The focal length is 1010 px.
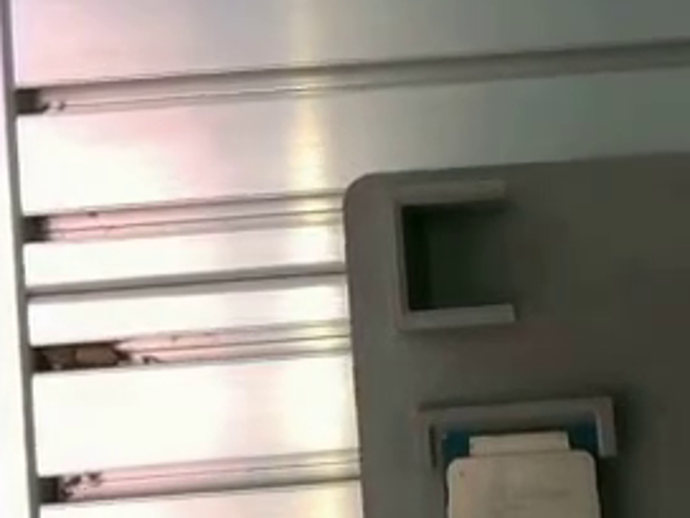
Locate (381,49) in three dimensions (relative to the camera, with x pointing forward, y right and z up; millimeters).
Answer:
(313, 12, 65)

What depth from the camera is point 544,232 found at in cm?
29.8

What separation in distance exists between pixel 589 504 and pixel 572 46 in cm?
13.8

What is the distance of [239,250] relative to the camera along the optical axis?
1.037ft

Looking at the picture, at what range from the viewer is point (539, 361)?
297 mm

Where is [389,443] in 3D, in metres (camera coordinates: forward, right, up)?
(0.301, 0.014, -0.055)

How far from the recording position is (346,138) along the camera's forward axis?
313 millimetres

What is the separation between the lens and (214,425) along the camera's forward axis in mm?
315

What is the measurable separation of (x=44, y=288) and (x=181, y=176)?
54mm

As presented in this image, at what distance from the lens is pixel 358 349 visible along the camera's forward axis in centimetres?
30.4

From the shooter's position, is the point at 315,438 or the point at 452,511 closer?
the point at 452,511

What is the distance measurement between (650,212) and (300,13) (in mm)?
124

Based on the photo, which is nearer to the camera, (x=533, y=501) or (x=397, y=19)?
(x=533, y=501)

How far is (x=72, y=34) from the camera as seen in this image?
32.5 centimetres

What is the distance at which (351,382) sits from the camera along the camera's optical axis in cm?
30.9

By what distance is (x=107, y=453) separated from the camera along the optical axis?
318mm

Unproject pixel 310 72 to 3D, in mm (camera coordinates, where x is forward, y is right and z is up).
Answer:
(316, -10, 58)

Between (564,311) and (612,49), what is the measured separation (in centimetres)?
8.3

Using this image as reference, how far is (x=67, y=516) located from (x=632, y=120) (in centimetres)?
21.1

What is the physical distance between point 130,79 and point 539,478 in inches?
6.83

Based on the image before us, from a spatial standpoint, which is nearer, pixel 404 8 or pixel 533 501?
pixel 533 501
